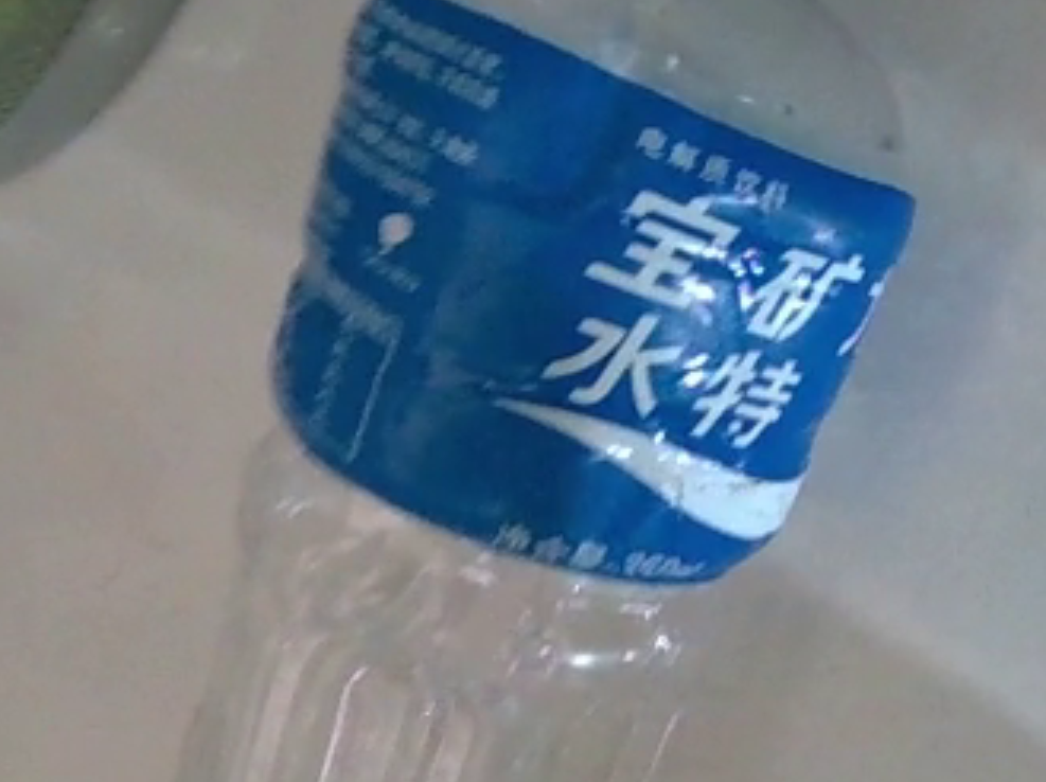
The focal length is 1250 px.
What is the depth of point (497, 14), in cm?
11.2
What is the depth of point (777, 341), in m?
0.120
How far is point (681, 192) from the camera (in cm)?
11.1
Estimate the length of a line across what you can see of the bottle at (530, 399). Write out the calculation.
True size ~ 5.8 cm
Edge pixels: (278, 337), (806, 467)
Size in pixels = sqrt((806 - 278)**2 + (467 - 337)**2) = 544 px
